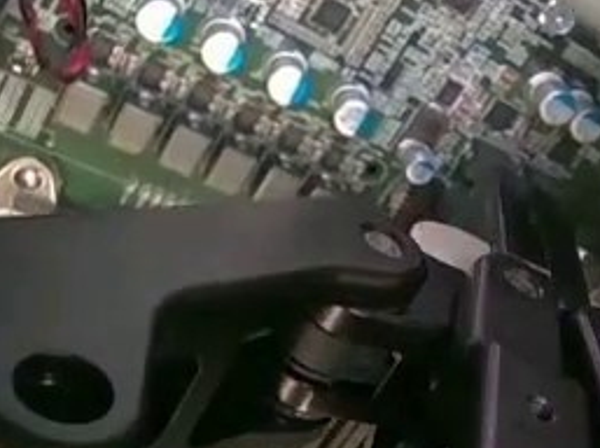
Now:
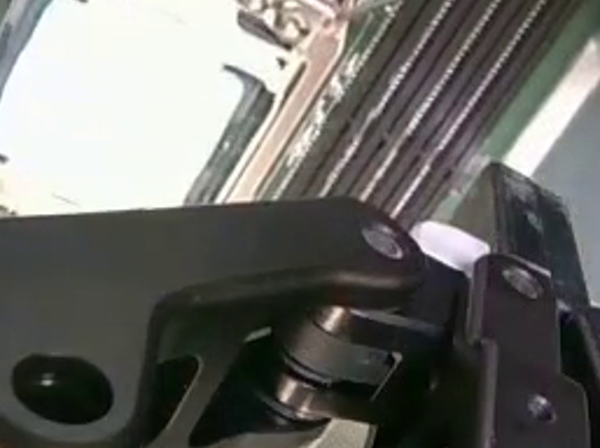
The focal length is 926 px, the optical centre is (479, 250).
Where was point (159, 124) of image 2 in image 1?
hidden
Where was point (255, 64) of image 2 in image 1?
hidden
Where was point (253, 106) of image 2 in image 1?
hidden
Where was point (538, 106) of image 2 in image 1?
hidden
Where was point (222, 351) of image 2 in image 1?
on the gripper
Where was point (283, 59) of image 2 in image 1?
hidden
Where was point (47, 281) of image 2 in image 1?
on the gripper
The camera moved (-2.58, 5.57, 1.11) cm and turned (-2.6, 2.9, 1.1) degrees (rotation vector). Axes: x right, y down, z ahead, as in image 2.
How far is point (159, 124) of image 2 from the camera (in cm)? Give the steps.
Match in image 1: hidden, so can't triangulate
Estimated depth ≈ 19.8 cm
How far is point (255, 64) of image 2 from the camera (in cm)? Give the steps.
Match in image 1: hidden, so can't triangulate
Estimated depth ≈ 19.7 cm
